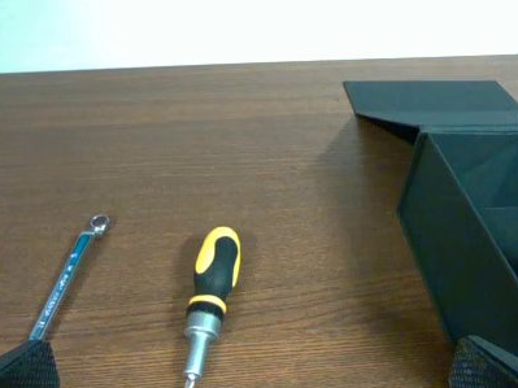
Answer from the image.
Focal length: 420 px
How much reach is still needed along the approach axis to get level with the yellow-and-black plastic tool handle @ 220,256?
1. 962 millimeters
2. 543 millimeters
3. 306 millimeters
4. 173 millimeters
4
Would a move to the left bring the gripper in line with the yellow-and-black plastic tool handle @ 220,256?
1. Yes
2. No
1
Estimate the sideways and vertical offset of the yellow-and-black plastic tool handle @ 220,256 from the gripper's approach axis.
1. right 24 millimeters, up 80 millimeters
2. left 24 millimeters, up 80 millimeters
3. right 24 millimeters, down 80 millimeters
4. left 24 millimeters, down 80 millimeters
4
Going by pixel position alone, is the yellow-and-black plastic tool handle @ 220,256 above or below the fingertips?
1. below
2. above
2
